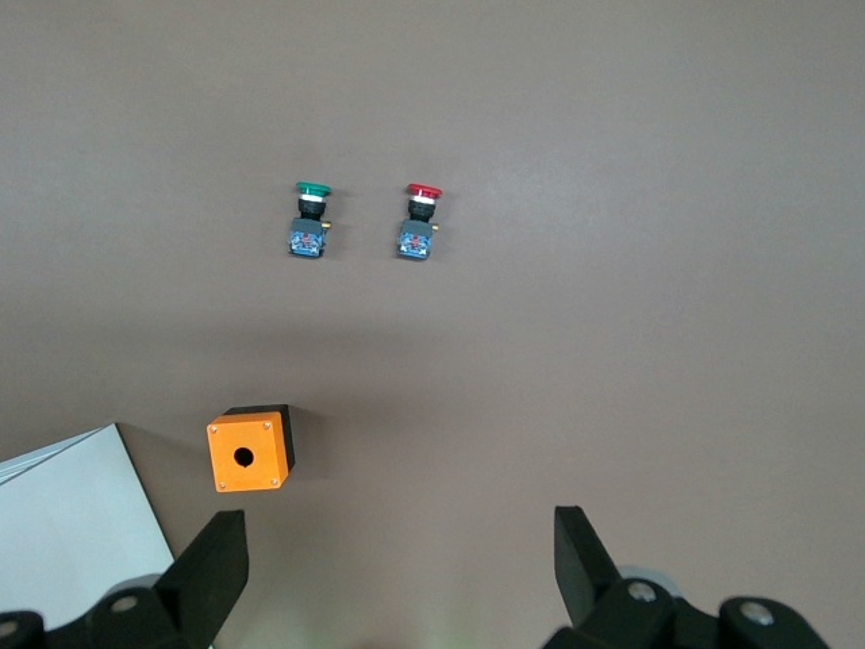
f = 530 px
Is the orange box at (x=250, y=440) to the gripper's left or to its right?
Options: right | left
left
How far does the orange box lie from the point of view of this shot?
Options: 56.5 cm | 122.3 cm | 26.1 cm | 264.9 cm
56.5 cm
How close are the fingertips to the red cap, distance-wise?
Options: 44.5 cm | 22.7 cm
44.5 cm
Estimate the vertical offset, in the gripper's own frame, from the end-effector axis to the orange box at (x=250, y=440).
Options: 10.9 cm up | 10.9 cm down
10.9 cm down
